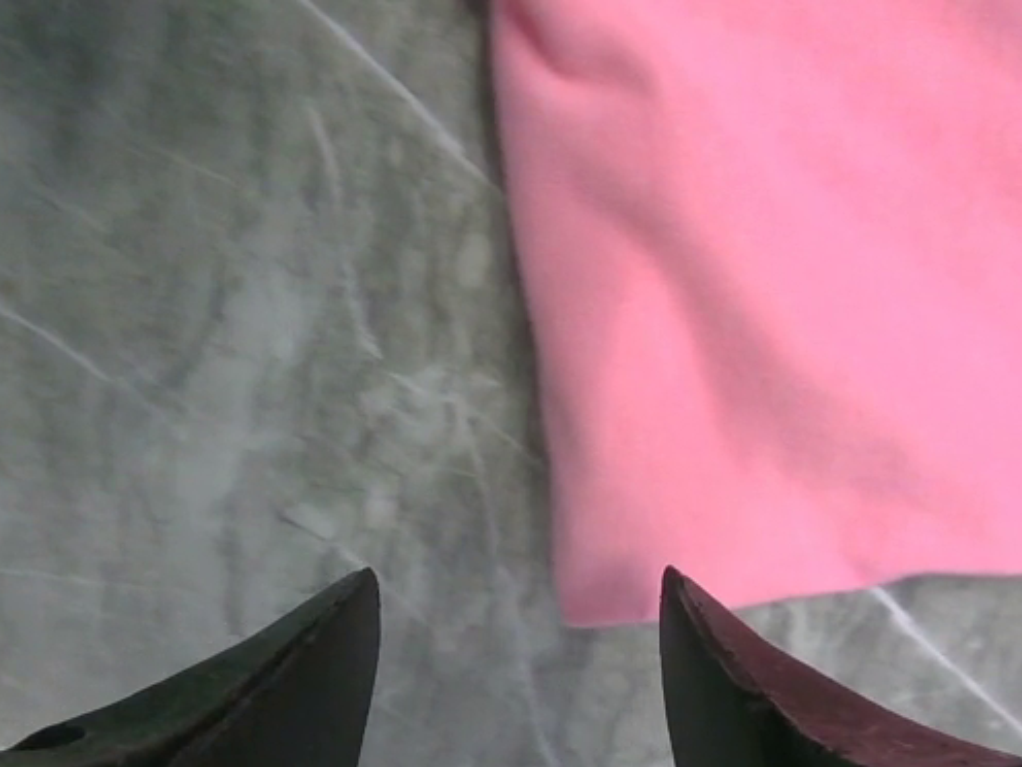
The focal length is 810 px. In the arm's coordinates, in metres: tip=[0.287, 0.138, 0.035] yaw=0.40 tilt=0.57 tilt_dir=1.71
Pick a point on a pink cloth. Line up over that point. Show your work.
Pink cloth: pixel (849, 252)
Where the gripper would land: (500, 539)
Error right in the image ≈ 0.067 m
Error up in the image ≈ 0.058 m
Image right, in the arm's axes = (cos(yaw), sin(yaw)) = (cos(0.40), sin(0.40)) = (0.921, 0.389)
Image up, in the arm's axes = (-sin(yaw), cos(yaw)) = (-0.389, 0.921)
Move = error right · image right + error up · image up = 0.067 · (0.921, 0.389) + 0.058 · (-0.389, 0.921) = (0.039, 0.079) m
New position = tip + move = (0.287, 0.138) + (0.039, 0.079) = (0.326, 0.217) m
Length of the move = √(0.039² + 0.079²) = 0.088 m
Already lined up (within 0.02 m)? 0.088 ≥ 0.02, so no
